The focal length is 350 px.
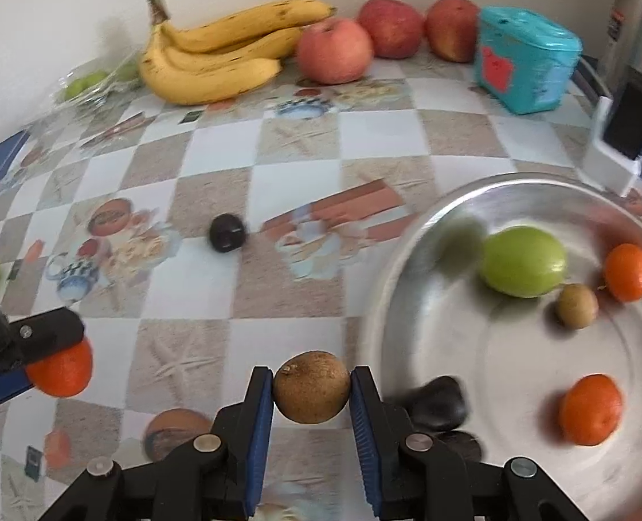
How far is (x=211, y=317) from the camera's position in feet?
0.67

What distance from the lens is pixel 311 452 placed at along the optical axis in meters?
0.15

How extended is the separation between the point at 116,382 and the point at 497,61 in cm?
39.0

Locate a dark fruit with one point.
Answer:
(227, 232)

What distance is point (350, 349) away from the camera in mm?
182

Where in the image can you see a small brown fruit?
(312,386)

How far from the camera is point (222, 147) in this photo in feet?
0.92

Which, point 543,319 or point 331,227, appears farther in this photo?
point 331,227

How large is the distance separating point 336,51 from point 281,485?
0.33m

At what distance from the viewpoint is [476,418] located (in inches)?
6.01

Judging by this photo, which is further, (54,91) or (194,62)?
(54,91)

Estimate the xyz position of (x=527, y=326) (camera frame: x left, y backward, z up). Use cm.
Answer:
(-11.8, -17.3, -3.5)

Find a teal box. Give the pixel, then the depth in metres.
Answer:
(527,59), 0.218 metres

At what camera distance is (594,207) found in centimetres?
17.9

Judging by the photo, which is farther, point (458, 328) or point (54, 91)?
point (54, 91)

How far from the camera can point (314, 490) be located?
144 mm

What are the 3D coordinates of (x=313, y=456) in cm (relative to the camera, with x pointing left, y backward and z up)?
(0.3, -15.4, -9.6)

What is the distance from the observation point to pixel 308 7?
30.3cm

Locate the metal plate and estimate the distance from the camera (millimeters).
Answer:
(510, 381), 160 millimeters

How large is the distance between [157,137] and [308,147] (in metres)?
0.16

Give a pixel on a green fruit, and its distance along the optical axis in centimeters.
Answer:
(524, 261), 16.1 centimeters

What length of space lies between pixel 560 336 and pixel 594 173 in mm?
157
